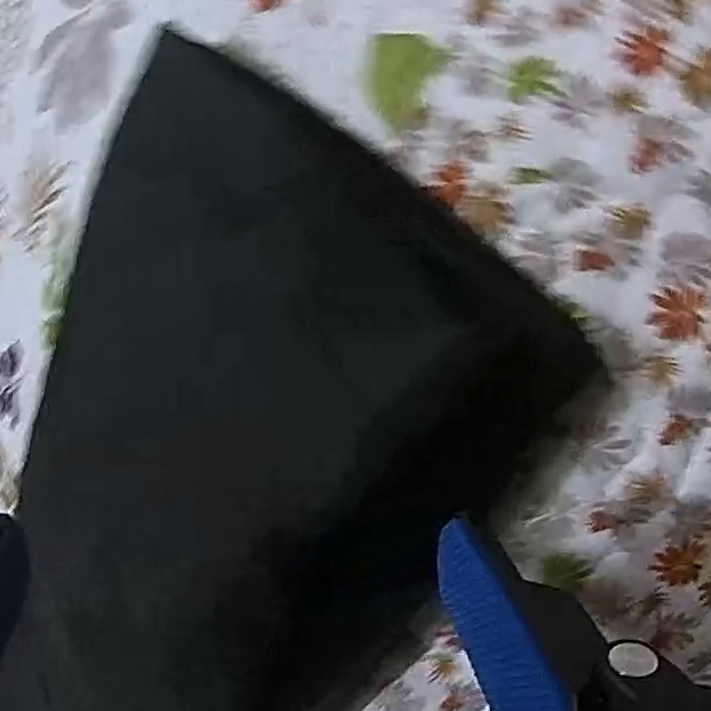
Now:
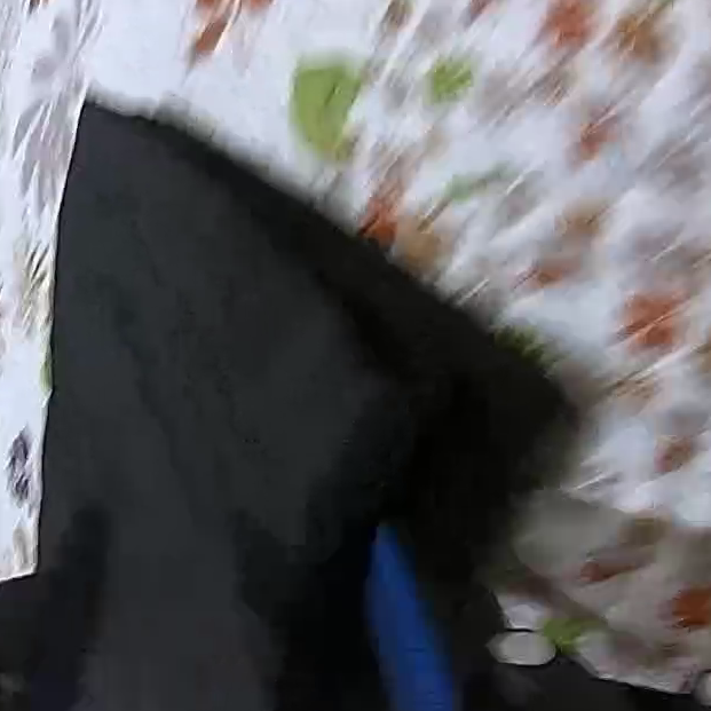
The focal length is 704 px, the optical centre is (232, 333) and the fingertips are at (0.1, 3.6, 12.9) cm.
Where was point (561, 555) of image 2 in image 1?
[575, 502]
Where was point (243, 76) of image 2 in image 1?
[314, 34]
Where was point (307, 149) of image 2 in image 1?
[378, 111]
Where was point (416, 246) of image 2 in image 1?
[478, 213]
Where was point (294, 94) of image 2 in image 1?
[369, 60]
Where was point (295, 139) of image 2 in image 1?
[367, 99]
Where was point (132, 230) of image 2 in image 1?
[198, 165]
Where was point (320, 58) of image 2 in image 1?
[398, 33]
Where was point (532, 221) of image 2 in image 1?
[589, 212]
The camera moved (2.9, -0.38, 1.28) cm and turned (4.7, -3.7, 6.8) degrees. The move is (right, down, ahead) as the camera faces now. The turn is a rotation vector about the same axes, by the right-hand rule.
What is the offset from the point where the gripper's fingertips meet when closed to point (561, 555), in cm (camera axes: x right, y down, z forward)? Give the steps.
Match in image 1: (575, 502)
Lens distortion: too large to triangulate
Depth by eye ≈ 13.7 cm
Right of the camera ≈ 7.2 cm
Down from the camera ≈ 4.9 cm
From the fingertips = (right, down, depth) - fingertips = (7.2, 4.9, 13.7) - (0.1, 3.6, 12.9) = (7.1, 1.3, 0.8) cm
Between the fingers? no
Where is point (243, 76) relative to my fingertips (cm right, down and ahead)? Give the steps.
Match in image 1: (314, 34)
Lens distortion: large, but it mostly cancels out here
With the camera's turn undone = (314, 34) rotated by (-4.7, 3.7, -6.8) degrees = (325, 88)
Parallax in x = 325 - 243 = 82 px
Pixels from centre = 325 - 232 = 93 px
Depth = (focal length * move right - pixels from centre * move ahead) / parallax = (704 * 2.9 - 93 * 1.28) / 82 = (2041.6 - 119.04) / 82 = 1922.56 / 82 = 23.4 cm
Right of the camera ≈ 0.4 cm
Down from the camera ≈ -9.0 cm
From the fingertips = (right, down, depth) - fingertips = (0.4, -9.0, 23.4) - (0.1, 3.6, 12.9) = (0.3, -12.6, 10.5) cm
Between the fingers? no
